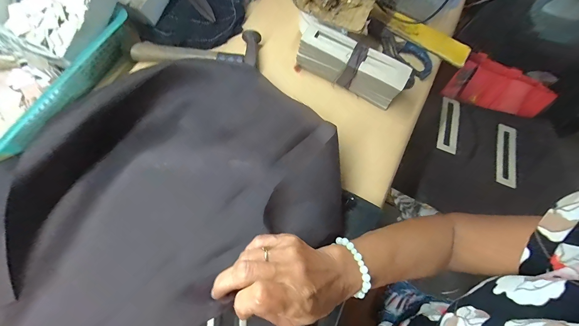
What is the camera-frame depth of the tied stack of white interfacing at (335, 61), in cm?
37.4
